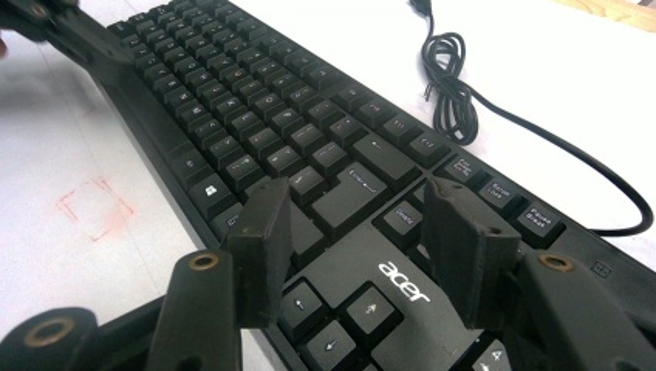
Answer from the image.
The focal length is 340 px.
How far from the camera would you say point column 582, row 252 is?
13.4 centimeters.
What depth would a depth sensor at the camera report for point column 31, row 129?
23.1 centimeters.
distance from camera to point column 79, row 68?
27.6 centimeters.
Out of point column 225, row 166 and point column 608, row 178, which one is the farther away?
Point column 225, row 166.
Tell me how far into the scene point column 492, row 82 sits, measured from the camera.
23.8 centimeters.
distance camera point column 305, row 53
23.4 centimeters.
